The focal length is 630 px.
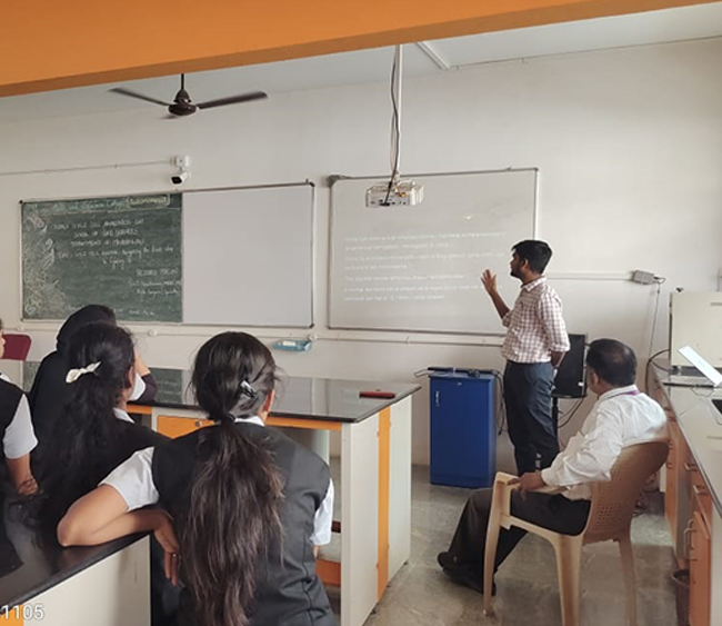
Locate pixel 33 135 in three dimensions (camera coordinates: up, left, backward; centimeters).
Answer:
(165, 304, -584)

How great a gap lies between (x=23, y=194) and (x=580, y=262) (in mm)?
4993

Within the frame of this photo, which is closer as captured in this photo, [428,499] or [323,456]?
[323,456]

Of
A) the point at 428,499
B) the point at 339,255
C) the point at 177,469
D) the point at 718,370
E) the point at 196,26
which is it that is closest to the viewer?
the point at 177,469

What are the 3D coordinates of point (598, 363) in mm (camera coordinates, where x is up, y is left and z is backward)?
(-190, -902, -2393)

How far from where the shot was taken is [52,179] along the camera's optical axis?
19.0 ft

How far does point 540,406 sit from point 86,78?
9.54ft

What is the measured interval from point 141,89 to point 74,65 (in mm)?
3046

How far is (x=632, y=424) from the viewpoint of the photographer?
89.4 inches

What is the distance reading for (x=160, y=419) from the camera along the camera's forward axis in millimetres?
2719

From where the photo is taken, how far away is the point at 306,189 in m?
4.95

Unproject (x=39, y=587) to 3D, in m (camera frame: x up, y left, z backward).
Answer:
(-0.48, 0.56, -1.09)

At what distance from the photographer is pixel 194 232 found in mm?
5316

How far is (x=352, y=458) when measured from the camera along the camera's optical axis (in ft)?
7.75

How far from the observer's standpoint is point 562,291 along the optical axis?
4.35m

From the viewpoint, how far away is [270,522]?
4.35 feet

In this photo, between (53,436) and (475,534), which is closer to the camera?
(53,436)

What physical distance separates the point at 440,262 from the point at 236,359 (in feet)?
11.1

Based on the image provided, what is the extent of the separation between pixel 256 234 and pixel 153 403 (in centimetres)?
263

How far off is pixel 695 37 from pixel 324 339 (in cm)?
326

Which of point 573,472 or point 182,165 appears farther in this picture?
point 182,165

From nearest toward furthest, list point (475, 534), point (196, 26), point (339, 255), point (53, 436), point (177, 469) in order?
1. point (177, 469)
2. point (53, 436)
3. point (196, 26)
4. point (475, 534)
5. point (339, 255)

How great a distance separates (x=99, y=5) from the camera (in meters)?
2.16
